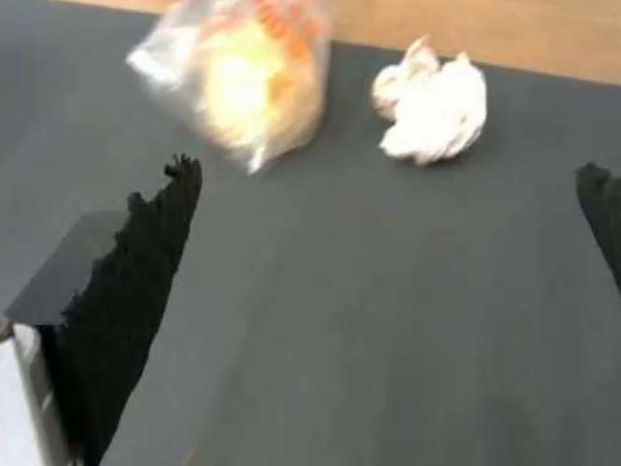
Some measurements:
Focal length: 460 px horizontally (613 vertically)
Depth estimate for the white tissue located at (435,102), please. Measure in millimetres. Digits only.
266
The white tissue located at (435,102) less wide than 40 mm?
Nope
